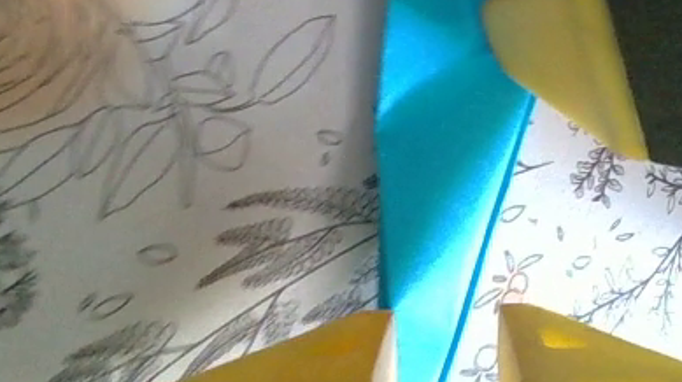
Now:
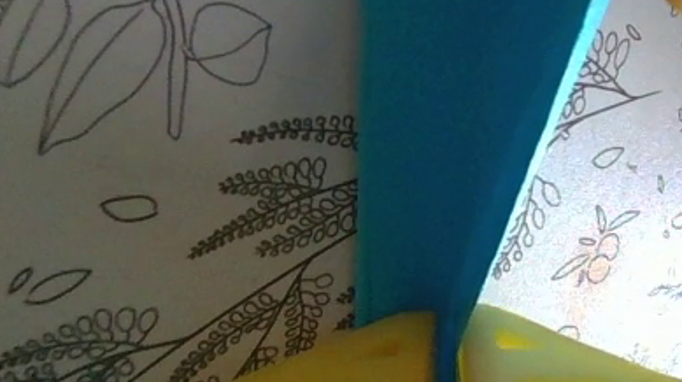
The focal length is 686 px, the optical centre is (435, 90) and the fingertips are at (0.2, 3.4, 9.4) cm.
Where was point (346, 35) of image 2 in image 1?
[302, 133]
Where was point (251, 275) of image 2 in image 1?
[239, 301]
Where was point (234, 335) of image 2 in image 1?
[228, 343]
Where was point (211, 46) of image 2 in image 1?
[209, 145]
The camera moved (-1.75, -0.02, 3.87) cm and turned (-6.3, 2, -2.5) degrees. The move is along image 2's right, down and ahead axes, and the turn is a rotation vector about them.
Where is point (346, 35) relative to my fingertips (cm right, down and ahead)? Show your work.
In image 1: (302, 133)
Lens distortion: small
Corrected for the turn = (302, 133) rotated by (6.3, -2, 2.5) degrees = (277, 51)
Disparity in x = 277 − 346 = -69 px
Pixels from centre = 277 − 435 = -158 px
Depth = (focal length × move right − pixels from centre × move ahead) ÷ disparity = (686 × (-1.75) − (-158) × 3.87) ÷ (-69) = (-1200.5 − (-611.46)) ÷ (-69) = -589.04 ÷ (-69) = 8.5 cm
Right of the camera = (x − centre x) × depth ÷ focal length = (346 − 435) × 8.5 ÷ 686 = -1.1 cm
Down from the camera = (y − centre y) × depth ÷ focal length = (35 − 90) × 8.5 ÷ 686 = -0.7 cm
From the fingertips = (right, down, depth) − fingertips = (-1.1, -0.7, 8.5) − (0.2, 3.4, 9.4) = (-1.3, -4.1, -0.9) cm
Between the fingers? no
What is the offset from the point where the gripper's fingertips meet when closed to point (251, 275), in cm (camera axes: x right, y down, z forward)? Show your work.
In image 1: (239, 301)
Lens distortion: small
Corrected for the turn = (239, 301) rotated by (6.3, -2, 2.5) degrees = (211, 214)
Disparity in y = 214 − 275 = -61 px
Pixels from centre = 214 − 90 = 124 px
Depth = (focal length × move down − pixels from centre × move ahead) ÷ disparity = (686 × (-0.02) − 124 × 3.87) ÷ (-61) = (-13.72 − 479.88) ÷ (-61) = -493.6 ÷ (-61) = 8.1 cm
Right of the camera = (x − centre x) × depth ÷ focal length = (251 − 435) × 8.1 ÷ 686 = -2.2 cm
Down from the camera = (y − centre y) × depth ÷ focal length = (275 − 90) × 8.1 ÷ 686 = 2.2 cm
From the fingertips = (right, down, depth) − fingertips = (-2.2, 2.2, 8.1) − (0.2, 3.4, 9.4) = (-2.4, -1.2, -1.3) cm
Between the fingers? maybe
